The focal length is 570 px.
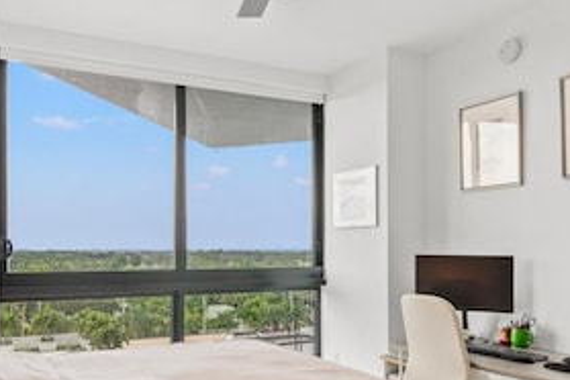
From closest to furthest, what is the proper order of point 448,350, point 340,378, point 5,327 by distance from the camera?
point 340,378 → point 448,350 → point 5,327

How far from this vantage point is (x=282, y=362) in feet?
7.39

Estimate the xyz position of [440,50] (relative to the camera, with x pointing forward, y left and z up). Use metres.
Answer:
(3.92, -1.01, 0.91)

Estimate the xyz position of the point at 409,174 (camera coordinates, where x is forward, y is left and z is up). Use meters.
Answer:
(3.91, -0.82, 0.09)

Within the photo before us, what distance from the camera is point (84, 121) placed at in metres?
3.72

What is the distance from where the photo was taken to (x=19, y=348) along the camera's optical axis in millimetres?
3373

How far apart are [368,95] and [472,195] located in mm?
1003

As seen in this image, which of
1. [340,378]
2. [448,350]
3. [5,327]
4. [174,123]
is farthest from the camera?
[174,123]

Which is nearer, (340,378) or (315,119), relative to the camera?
(340,378)

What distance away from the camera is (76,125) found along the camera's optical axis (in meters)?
3.69

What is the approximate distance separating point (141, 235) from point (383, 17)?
2.04 m

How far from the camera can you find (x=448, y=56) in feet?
12.7

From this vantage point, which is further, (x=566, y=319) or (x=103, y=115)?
(x=103, y=115)

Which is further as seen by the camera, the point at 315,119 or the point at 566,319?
the point at 315,119

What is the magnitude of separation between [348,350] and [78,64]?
104 inches

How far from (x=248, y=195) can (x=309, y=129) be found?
28.8 inches

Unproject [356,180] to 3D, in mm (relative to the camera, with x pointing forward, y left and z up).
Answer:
(4073, -491, 52)

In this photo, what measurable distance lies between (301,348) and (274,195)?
1203mm

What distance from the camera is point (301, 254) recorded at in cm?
439

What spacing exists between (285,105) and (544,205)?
2.02 meters

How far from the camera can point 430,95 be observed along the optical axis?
157 inches

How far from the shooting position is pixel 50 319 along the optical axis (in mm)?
3480

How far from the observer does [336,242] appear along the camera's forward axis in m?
4.29
